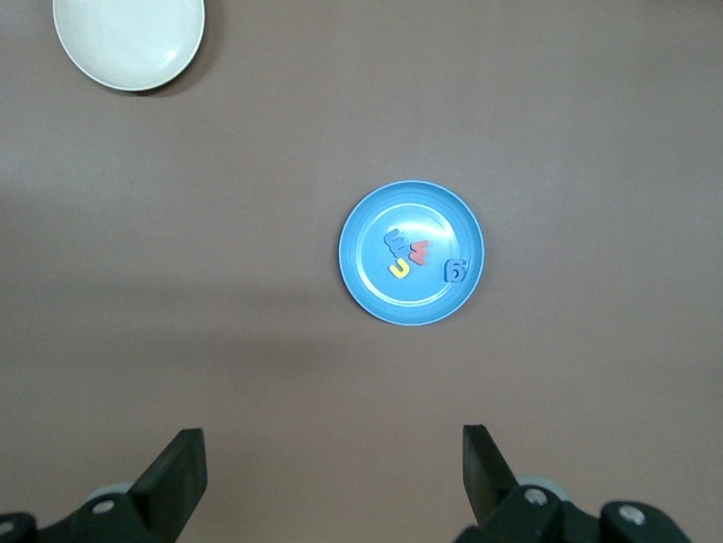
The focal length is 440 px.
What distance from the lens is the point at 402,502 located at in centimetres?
64.5

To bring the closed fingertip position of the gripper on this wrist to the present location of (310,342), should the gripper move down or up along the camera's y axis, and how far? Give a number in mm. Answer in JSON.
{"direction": "down", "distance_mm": 39}

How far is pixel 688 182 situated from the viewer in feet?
1.988

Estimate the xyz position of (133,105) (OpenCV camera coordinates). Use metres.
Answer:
(-0.319, -0.232, 0.600)

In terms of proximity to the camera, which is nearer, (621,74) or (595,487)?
(621,74)

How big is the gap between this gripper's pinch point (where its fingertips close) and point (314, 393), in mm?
486

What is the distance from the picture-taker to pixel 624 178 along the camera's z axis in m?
0.606

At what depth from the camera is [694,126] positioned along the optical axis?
600mm

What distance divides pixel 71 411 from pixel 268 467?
0.300m

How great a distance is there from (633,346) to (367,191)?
442mm

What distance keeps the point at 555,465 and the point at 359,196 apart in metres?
0.486

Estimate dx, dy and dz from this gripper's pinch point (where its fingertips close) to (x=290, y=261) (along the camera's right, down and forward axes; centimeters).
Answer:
(-9.2, -7.6, 45.4)

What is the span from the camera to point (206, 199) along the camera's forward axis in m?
0.611

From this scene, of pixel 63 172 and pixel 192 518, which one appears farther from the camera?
pixel 192 518

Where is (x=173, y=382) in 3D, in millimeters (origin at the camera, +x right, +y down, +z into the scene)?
(-277, 159, 632)

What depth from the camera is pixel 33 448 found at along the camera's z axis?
641mm

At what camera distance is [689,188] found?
60.7cm

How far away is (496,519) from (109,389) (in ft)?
2.232

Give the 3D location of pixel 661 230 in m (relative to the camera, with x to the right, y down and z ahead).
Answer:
(0.420, -0.061, 0.611)

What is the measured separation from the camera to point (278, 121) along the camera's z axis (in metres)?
0.602

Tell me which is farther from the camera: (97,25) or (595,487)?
(595,487)

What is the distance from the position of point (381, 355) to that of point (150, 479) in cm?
52.3

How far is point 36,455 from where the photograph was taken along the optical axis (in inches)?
25.26

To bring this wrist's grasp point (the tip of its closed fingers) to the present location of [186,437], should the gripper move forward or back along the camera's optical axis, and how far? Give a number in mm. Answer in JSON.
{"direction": "back", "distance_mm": 24}

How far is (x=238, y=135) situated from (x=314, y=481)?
510 millimetres
